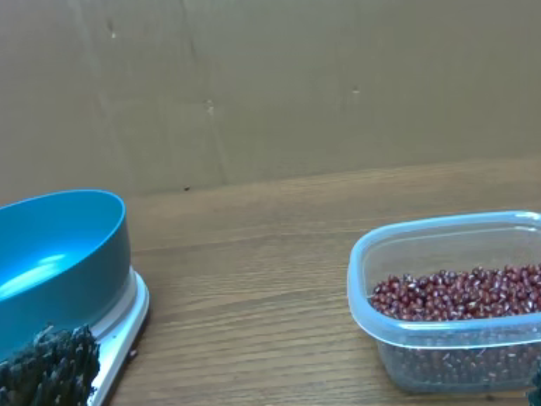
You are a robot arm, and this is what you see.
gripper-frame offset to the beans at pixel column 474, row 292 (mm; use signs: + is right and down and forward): [103, 125, 184]
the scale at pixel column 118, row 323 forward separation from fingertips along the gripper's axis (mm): 213
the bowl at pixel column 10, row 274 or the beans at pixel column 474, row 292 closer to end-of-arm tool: beans
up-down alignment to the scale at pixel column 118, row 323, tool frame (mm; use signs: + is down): 180
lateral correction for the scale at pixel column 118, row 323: left
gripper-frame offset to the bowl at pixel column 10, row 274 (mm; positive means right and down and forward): [-279, 166, 260]
